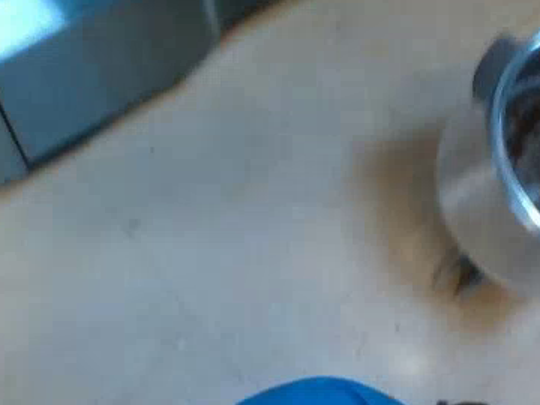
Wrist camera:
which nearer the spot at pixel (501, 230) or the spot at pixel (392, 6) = spot at pixel (501, 230)
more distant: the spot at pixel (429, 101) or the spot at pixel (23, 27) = spot at pixel (429, 101)
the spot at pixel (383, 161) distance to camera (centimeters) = 27
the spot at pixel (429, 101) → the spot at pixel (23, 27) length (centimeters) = 13
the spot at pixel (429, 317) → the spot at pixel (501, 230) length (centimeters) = 6
